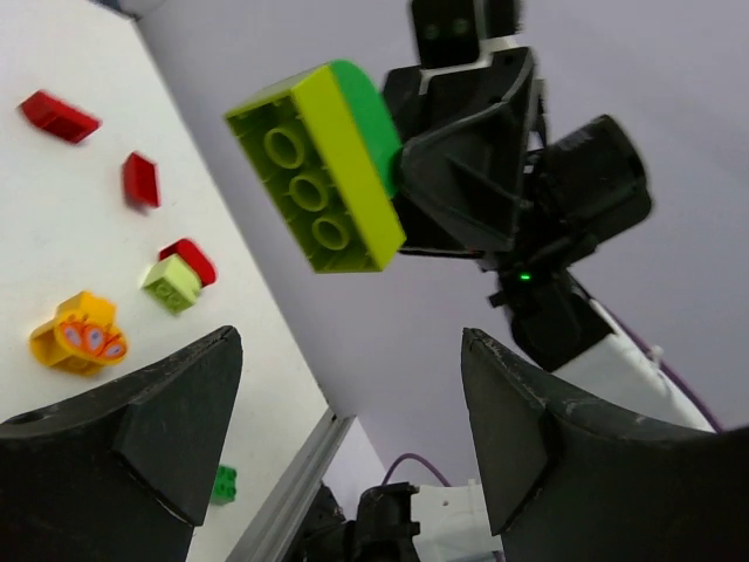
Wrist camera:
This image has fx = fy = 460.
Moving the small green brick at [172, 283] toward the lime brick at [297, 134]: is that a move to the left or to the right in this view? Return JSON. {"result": "right"}
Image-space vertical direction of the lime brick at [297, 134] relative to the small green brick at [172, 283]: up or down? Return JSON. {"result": "up"}
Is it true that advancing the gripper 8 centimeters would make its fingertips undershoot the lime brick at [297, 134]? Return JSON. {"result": false}
